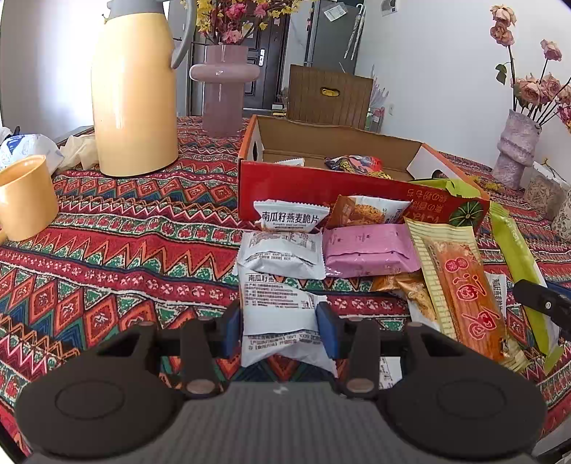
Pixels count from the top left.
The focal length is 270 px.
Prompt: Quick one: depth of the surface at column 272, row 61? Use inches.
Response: 158.2 inches from the camera.

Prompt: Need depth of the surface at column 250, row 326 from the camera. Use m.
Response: Looks like 0.131 meters.

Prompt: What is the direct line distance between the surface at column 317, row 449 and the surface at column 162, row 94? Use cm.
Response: approx 41.2 centimeters

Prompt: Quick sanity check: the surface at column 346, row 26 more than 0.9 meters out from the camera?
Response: Yep

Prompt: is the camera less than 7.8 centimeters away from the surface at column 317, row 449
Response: Yep

